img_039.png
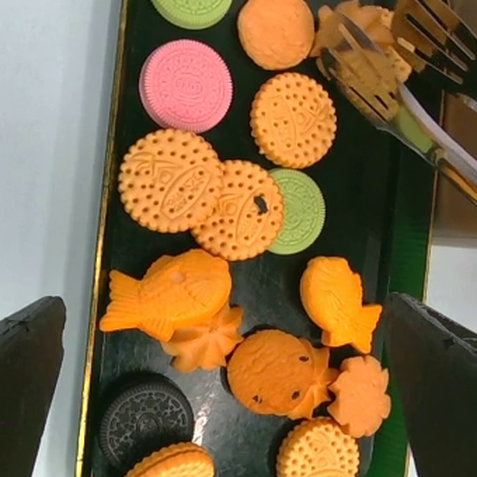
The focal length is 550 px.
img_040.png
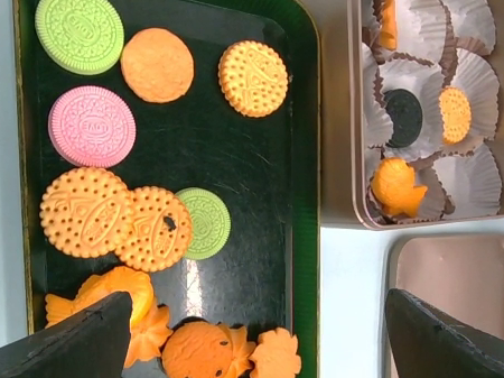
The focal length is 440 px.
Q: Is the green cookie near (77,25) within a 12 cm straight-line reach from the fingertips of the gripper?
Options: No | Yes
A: No
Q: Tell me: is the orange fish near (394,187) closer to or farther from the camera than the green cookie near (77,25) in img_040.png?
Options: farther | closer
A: farther
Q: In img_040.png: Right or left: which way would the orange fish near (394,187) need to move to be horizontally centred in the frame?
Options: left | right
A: left
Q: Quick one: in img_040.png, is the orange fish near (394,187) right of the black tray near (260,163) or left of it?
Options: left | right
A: right
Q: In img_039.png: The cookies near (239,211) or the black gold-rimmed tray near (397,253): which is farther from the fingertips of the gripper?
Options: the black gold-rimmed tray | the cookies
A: the black gold-rimmed tray
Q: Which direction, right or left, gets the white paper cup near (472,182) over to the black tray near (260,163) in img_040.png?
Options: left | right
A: left
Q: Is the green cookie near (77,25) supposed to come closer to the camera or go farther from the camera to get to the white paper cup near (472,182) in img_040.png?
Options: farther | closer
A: farther
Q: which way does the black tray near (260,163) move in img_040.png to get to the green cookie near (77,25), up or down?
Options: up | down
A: up
